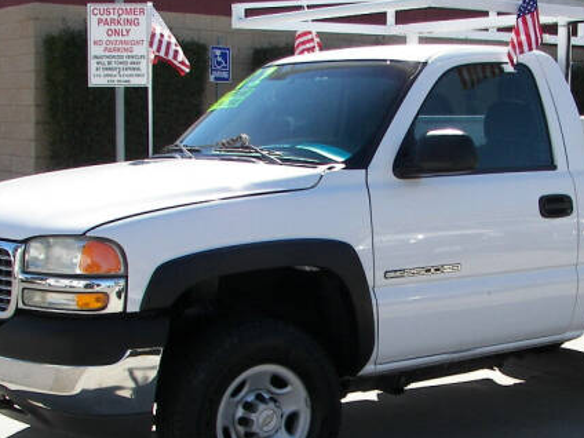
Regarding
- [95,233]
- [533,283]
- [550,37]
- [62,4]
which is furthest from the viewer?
[62,4]

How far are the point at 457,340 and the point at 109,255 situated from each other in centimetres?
189

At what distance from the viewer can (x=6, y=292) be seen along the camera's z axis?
196 inches

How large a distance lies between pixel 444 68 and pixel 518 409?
2.36 m

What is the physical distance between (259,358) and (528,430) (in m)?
2.19

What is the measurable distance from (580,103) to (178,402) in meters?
16.9

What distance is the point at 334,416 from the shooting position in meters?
5.27

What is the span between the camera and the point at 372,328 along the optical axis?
17.4 ft

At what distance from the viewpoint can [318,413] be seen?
5215mm

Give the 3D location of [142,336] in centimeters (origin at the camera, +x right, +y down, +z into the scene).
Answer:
(-61, 48, 467)

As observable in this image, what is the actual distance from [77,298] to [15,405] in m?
0.63

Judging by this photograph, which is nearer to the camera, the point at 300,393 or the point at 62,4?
the point at 300,393

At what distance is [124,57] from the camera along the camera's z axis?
10230mm

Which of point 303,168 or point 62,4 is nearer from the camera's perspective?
point 303,168

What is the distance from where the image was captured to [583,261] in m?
6.00

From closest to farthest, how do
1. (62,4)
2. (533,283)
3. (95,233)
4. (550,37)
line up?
(95,233)
(533,283)
(550,37)
(62,4)

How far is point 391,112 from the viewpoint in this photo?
5.53 meters

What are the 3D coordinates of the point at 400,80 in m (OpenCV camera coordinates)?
(0.54, -0.69, 5.69)

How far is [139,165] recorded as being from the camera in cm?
585

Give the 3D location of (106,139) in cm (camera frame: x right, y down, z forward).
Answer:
(-252, -107, 1580)

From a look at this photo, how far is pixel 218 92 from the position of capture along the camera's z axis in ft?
56.0

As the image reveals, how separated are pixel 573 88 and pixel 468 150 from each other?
15.9m
